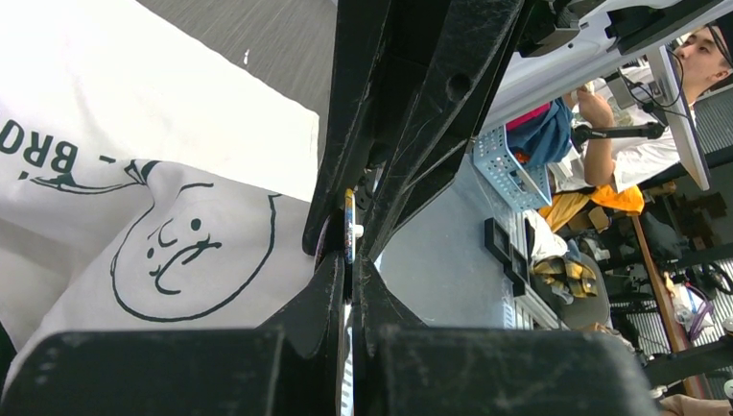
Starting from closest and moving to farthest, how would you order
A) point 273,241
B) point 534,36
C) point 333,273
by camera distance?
point 333,273 < point 273,241 < point 534,36

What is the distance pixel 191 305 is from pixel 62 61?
284 millimetres

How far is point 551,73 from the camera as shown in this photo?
764 millimetres

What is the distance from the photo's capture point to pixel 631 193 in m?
1.643

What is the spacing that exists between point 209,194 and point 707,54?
43.65 inches

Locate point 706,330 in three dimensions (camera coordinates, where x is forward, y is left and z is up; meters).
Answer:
(2.389, -1.927, -0.697)

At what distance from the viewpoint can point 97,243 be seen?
286mm

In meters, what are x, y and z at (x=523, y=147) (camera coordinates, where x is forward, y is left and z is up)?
(1.003, -0.375, 0.145)

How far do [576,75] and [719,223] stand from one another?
401.4 cm

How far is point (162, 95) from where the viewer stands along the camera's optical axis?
39.5cm

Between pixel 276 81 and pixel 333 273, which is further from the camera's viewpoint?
pixel 276 81

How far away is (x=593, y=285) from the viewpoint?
1427mm

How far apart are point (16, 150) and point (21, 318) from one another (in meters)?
0.119

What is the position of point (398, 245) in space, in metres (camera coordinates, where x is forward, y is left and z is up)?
(0.608, -0.046, -0.055)

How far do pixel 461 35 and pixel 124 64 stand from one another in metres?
0.356

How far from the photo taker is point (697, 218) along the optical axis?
383.5 cm

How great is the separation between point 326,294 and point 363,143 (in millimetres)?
83

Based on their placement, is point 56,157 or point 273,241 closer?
point 273,241

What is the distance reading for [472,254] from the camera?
0.772 meters

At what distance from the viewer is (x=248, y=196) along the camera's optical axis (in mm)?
190

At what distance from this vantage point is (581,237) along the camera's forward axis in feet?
10.428

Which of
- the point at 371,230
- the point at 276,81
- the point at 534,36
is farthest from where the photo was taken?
the point at 276,81
